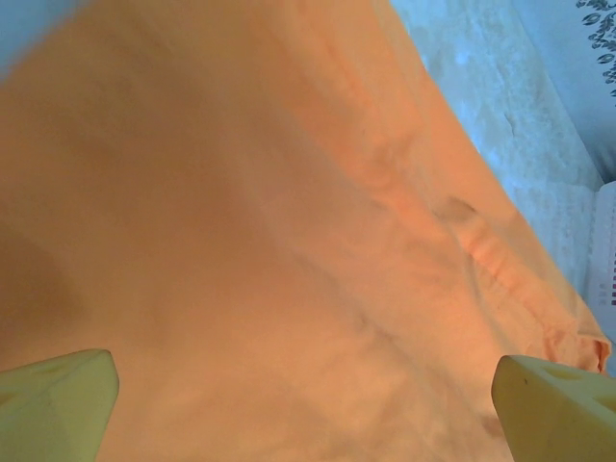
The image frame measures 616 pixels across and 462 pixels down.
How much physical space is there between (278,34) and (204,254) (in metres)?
0.120

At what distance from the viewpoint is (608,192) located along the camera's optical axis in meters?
0.509

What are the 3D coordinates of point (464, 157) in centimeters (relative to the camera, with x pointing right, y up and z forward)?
(12.5, 5.9, 29.0)

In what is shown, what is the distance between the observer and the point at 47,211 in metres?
0.129

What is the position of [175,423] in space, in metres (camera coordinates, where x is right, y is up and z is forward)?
(-0.050, -0.075, 0.150)

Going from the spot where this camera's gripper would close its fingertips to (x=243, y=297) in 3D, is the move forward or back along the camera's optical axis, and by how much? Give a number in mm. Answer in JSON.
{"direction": "forward", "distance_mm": 79}

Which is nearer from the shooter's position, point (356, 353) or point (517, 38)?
point (356, 353)

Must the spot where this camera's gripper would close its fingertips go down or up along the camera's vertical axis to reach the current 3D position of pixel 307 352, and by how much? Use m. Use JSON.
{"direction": "down", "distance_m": 0.027}

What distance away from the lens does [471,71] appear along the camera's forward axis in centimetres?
31.6

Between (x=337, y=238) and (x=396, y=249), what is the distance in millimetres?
50

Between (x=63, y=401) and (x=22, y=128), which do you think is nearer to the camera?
(x=63, y=401)

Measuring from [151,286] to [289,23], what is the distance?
150 mm

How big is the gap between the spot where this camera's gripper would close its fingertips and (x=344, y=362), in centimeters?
12.2

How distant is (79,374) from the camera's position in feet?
0.263

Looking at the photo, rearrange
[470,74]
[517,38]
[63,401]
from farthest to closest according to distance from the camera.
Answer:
[517,38] → [470,74] → [63,401]

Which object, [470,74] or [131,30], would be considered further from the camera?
[470,74]

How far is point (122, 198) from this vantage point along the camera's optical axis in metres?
0.146

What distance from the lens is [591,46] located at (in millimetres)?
422

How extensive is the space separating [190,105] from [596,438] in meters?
0.167

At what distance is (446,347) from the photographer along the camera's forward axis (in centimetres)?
25.9

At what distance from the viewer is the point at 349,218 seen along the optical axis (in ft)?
0.725

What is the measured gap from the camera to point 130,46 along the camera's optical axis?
146 millimetres

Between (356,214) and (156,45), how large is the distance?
0.133m

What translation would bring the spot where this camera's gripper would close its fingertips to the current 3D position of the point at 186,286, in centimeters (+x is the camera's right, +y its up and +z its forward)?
(-4.8, 1.3, 6.3)

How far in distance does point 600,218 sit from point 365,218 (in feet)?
1.505

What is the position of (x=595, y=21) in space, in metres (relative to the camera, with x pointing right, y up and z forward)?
(0.312, 0.226, 0.399)

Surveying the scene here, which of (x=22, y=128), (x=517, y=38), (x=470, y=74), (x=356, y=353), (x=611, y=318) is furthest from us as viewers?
(x=611, y=318)
